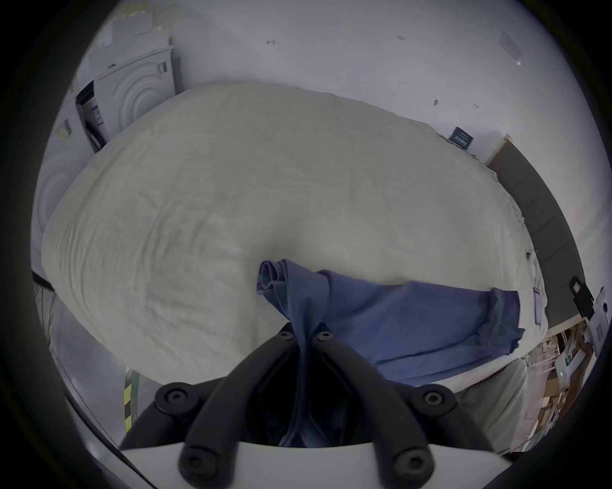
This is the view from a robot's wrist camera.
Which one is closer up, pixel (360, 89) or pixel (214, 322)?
Pixel (214, 322).

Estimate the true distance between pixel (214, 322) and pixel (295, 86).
115.5 centimeters.

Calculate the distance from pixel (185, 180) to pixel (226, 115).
32.1 centimeters.

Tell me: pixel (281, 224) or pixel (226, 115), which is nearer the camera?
Pixel (281, 224).

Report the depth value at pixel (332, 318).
20.2 centimeters.

